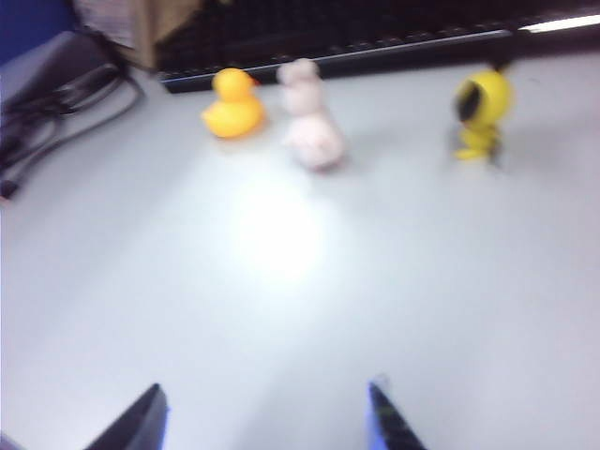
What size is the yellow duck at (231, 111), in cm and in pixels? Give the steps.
Real size ~ 5.2 cm
Opposite edges: (219, 71), (239, 135)
Apparent size = sqrt((239 - 219)**2 + (135 - 71)**2) = 67 px
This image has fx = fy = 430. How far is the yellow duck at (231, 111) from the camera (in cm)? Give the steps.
Depth = focal length * real size / apparent size = 430 * 5.2 / 67 = 33.4 cm
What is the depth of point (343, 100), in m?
0.348
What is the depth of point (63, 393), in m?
0.222
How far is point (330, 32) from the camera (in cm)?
35.9
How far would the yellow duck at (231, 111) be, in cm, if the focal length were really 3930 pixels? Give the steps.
Depth = focal length * real size / apparent size = 3930 * 5.2 / 67 = 305.0 cm
